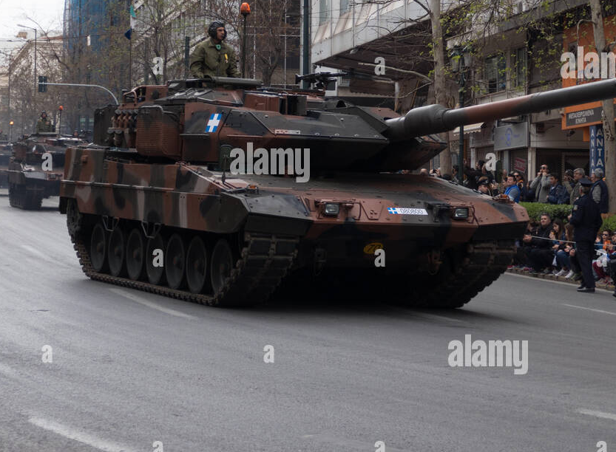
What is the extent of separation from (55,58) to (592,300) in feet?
212

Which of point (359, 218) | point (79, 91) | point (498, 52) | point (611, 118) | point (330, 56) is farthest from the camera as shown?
point (79, 91)

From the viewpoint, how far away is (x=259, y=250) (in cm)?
1280

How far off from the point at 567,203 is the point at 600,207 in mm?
3598

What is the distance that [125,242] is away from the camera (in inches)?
667

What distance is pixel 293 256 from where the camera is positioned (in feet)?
42.6

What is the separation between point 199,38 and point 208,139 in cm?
4017

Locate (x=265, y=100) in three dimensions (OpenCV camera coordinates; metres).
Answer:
(-0.53, -1.55, 14.95)

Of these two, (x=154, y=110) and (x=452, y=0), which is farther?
(x=452, y=0)

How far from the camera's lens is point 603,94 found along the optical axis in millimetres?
10782

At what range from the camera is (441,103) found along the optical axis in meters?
26.8

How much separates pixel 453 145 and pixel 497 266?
1062 inches

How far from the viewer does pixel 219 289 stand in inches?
550

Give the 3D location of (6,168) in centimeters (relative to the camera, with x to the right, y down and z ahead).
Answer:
(-1174, -223, 4677)

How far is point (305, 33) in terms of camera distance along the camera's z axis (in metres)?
30.7

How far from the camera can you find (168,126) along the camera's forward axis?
49.9 feet

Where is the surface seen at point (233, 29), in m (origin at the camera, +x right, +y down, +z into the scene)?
(-2.91, -7.65, 46.95)

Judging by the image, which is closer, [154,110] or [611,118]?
[154,110]

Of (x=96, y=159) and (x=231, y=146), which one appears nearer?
(x=231, y=146)

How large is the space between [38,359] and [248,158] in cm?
514

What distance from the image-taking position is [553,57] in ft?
101

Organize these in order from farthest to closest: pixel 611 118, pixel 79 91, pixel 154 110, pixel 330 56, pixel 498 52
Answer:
1. pixel 79 91
2. pixel 330 56
3. pixel 498 52
4. pixel 611 118
5. pixel 154 110

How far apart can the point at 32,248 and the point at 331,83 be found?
8.48 meters
